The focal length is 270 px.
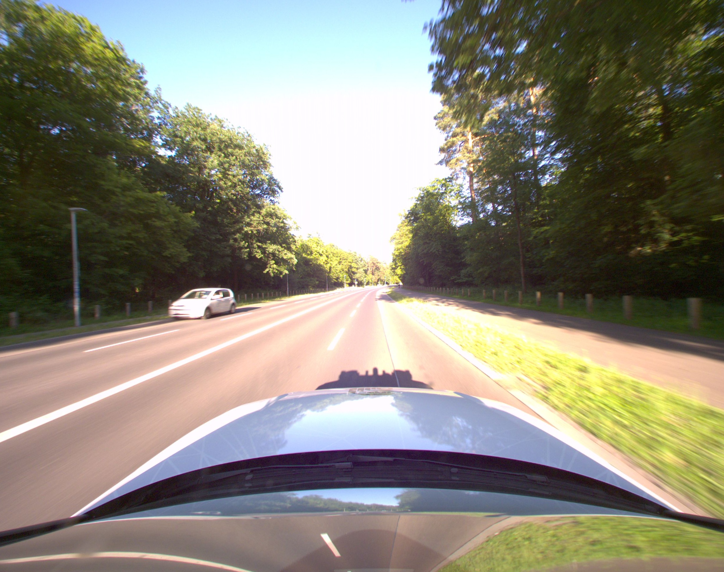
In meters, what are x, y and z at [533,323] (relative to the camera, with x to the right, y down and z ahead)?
(5.54, 1.30, 9.01)

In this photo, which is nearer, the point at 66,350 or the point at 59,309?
the point at 66,350

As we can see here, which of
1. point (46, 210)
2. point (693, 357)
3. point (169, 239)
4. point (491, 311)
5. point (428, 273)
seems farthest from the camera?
point (428, 273)

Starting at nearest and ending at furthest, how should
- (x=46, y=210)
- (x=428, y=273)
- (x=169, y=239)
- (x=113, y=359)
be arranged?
(x=113, y=359), (x=46, y=210), (x=169, y=239), (x=428, y=273)

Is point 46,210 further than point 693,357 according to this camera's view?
Yes

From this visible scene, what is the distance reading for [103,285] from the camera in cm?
1572

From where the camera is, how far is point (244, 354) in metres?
6.12

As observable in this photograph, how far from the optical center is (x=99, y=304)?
609 inches

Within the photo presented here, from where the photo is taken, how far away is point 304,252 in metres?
71.0

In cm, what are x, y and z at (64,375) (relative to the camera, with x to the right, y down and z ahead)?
(-532, 158, 477)

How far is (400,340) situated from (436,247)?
26010 millimetres

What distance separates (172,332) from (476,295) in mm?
20208

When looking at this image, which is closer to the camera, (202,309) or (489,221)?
(202,309)

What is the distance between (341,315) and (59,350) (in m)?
9.24

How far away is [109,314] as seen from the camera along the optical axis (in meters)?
15.3

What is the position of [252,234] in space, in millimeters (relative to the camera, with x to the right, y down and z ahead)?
(-13740, -5879, 32440)

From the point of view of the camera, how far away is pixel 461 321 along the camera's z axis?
9733mm

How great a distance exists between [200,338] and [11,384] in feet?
12.3

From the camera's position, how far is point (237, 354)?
608 cm

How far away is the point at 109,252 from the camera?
15626 mm

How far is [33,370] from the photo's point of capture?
5.13 meters

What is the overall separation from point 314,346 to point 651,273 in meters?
14.4

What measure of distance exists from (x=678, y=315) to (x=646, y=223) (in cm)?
695
